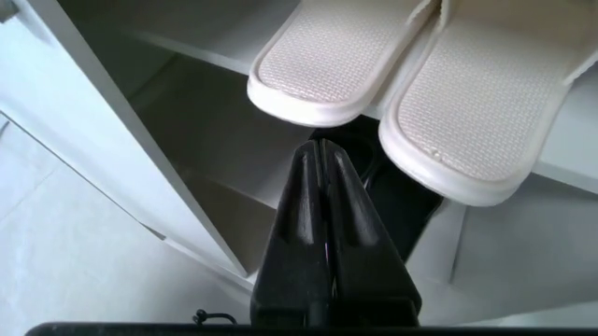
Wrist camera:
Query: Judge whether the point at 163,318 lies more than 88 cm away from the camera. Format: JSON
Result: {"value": false}
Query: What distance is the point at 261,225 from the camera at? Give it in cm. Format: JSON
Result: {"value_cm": 65.8}
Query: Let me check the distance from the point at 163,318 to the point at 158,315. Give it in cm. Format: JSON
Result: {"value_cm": 1.7}
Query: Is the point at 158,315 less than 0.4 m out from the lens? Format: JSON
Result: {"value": false}
